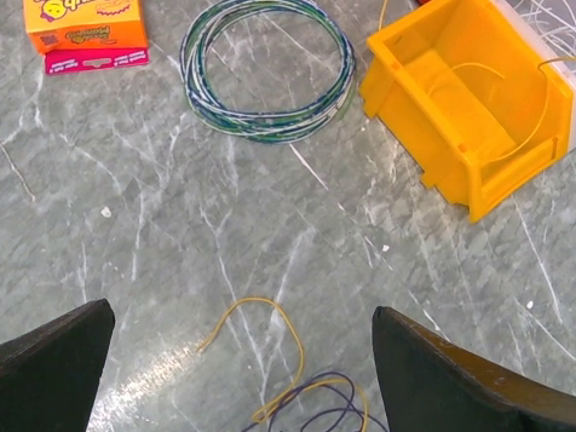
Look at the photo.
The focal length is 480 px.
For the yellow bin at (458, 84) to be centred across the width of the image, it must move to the left.
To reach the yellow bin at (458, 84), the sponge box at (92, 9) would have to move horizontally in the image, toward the right.
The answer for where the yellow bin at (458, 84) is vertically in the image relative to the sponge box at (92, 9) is down.
